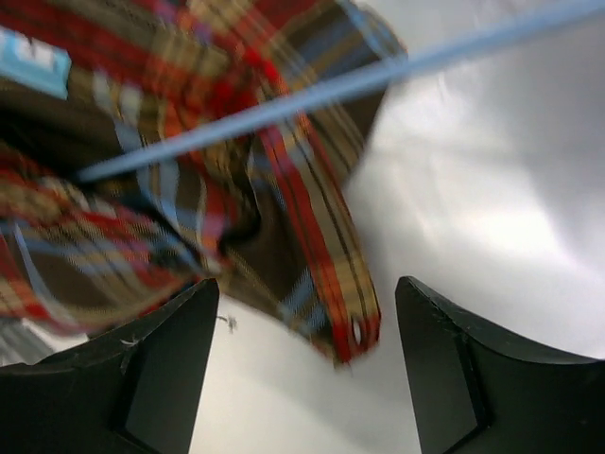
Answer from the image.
<question>Quick one: depth of the surface at (129, 312) (mm)?</question>
<answer>181 millimetres</answer>
<question>please estimate depth for the surface at (539, 80)
I need it in mm.</question>
<answer>171 millimetres</answer>
<question>Depth to the surface at (503, 105), please. I need it in mm.</question>
<answer>186 millimetres</answer>
<question>Give me the depth of the surface at (571, 157). I need it in mm.</question>
<answer>169 millimetres</answer>
